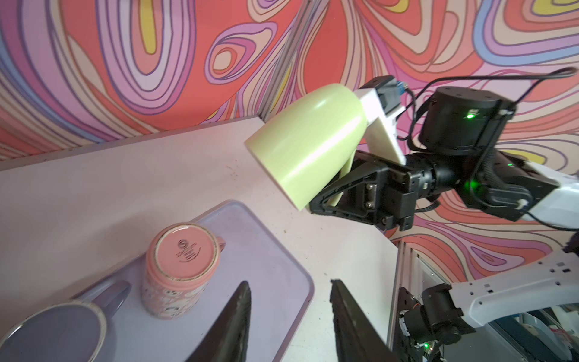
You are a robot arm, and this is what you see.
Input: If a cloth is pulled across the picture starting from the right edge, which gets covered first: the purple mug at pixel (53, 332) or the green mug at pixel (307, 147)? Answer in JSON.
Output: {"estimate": "the green mug"}
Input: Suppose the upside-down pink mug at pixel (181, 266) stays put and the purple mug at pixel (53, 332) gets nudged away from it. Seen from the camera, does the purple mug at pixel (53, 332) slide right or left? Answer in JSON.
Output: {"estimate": "left"}
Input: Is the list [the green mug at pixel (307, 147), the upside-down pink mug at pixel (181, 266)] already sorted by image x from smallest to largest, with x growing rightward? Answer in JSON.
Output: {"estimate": "no"}
